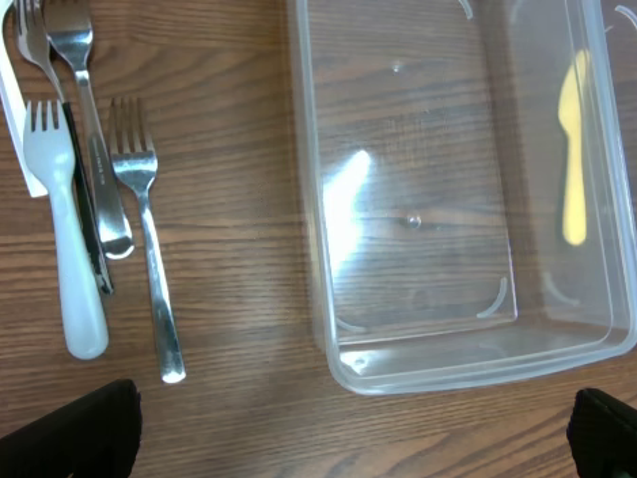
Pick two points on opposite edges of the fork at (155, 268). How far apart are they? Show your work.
True span ≈ 18.2 cm
Endpoints: (122, 100), (178, 381)
Span in the image = √((178 − 122)² + (381 − 100)²) = 287 px
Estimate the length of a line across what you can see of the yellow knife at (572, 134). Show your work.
True span ≈ 12.0 cm
Endpoints: (571, 245), (574, 61)
Span in the image = √((574 − 571)² + (245 − 61)²) = 184 px
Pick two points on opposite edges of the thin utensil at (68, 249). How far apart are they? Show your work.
True span ≈ 15.7 cm
Endpoints: (39, 103), (90, 359)
Span in the image = √((90 − 39)² + (359 − 103)²) = 261 px
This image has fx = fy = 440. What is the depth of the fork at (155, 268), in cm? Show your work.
Depth = focal length × true span ÷ span in the image = 440 × 18.2 ÷ 287 = 27.9 cm
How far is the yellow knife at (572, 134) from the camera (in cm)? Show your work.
Depth = focal length × true span ÷ span in the image = 440 × 12.0 ÷ 184 = 28.7 cm
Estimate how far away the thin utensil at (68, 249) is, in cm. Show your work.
Depth = focal length × true span ÷ span in the image = 440 × 15.7 ÷ 261 = 26.5 cm
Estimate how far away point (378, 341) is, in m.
0.309
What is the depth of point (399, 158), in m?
0.332
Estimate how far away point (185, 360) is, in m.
0.273
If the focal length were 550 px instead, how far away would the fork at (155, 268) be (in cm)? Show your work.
Depth = focal length × true span ÷ span in the image = 550 × 18.2 ÷ 287 = 34.9 cm
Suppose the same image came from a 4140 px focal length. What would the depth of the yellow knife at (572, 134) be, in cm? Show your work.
Depth = focal length × true span ÷ span in the image = 4140 × 12.0 ÷ 184 = 270.0 cm
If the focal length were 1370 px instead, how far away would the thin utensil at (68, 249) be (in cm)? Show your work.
Depth = focal length × true span ÷ span in the image = 1370 × 15.7 ÷ 261 = 82.4 cm
